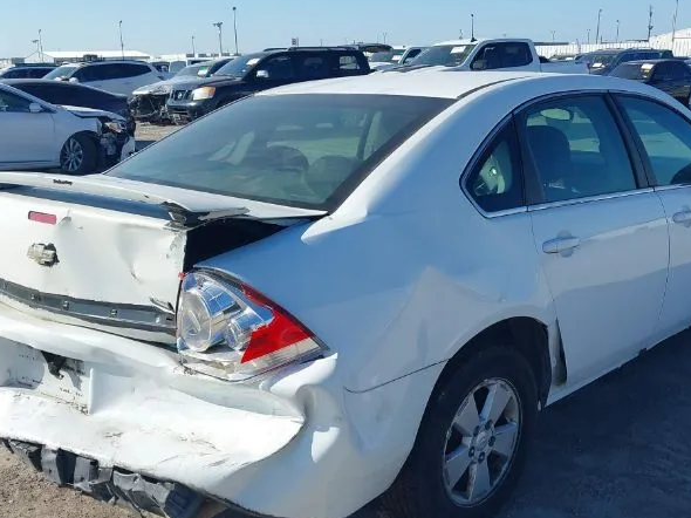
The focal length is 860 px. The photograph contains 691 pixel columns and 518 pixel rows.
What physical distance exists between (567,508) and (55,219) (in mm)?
2209

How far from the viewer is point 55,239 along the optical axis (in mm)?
2890

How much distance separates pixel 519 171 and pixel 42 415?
1.98 meters

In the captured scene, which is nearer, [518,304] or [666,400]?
[518,304]

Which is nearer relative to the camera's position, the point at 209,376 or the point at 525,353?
the point at 209,376

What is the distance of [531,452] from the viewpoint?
376 cm

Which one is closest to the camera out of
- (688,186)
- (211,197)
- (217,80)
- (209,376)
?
(209,376)

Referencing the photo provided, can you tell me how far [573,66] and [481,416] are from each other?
2081cm

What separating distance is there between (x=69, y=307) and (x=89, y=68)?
881 inches

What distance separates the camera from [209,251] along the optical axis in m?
2.59

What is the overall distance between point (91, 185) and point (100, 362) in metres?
0.61

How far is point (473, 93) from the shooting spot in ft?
11.4

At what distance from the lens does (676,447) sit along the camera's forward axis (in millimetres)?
3843

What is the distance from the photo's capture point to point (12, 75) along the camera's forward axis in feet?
88.4

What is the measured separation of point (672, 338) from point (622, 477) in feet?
6.31

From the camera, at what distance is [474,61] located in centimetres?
1881

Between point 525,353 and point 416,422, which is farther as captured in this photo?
point 525,353

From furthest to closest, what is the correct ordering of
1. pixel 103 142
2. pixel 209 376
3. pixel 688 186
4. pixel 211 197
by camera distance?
pixel 103 142, pixel 688 186, pixel 211 197, pixel 209 376

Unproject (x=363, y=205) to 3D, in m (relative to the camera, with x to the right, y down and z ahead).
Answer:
(0.06, -0.18, 2.84)

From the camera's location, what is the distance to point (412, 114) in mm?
3368

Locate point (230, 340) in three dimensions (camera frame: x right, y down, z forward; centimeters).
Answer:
(-34, 24, 250)

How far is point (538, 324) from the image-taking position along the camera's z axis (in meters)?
3.30

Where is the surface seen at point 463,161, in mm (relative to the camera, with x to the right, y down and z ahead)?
(433, -359, 3148)
